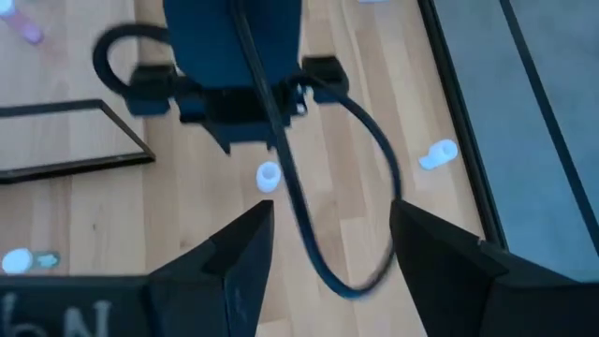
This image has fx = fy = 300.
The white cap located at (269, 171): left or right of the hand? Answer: left
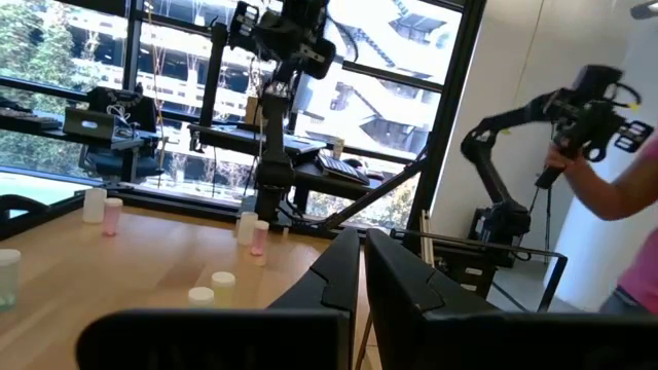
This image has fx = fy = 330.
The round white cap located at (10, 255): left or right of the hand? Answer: left
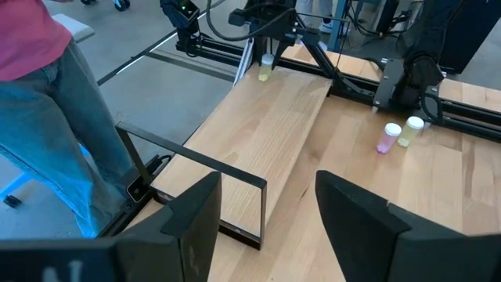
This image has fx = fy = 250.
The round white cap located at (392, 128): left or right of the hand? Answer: right
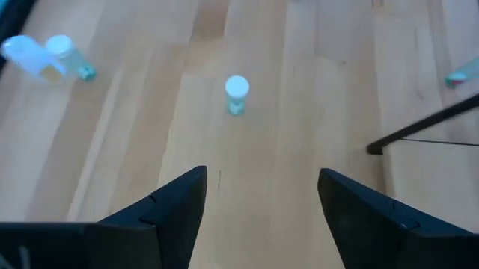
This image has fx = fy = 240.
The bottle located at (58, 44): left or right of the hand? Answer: left
